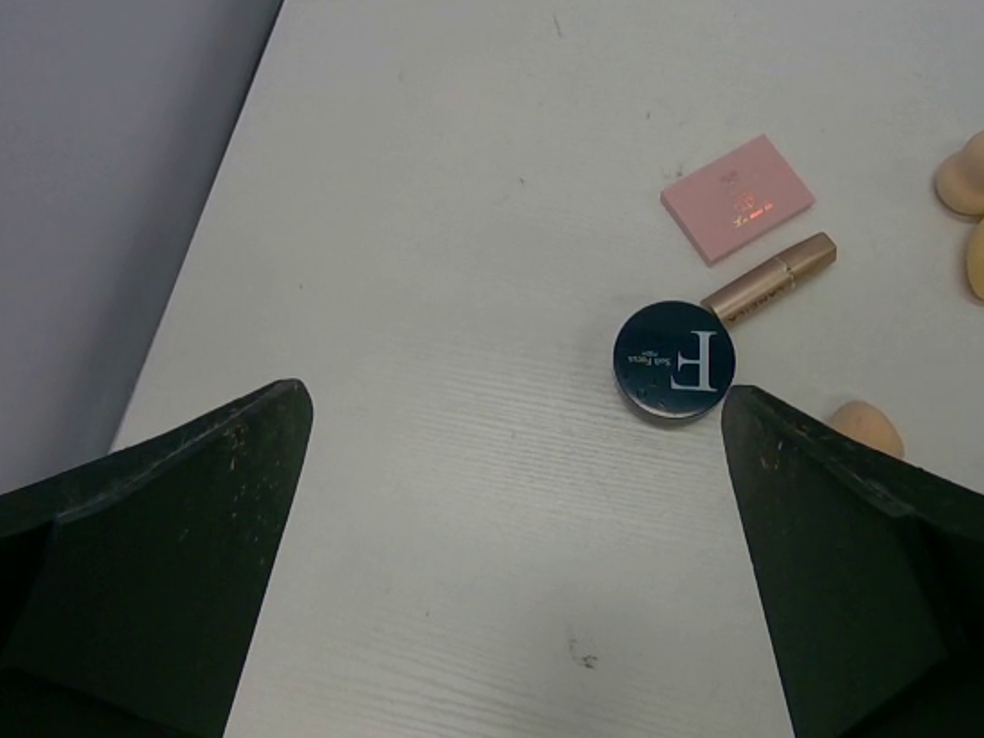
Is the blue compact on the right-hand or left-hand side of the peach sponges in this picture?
Left

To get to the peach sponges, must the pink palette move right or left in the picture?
Right

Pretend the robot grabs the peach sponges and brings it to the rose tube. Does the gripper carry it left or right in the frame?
Left

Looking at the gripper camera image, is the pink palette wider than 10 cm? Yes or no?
No

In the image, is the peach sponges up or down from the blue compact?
Up

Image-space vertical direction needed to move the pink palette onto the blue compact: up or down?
Down

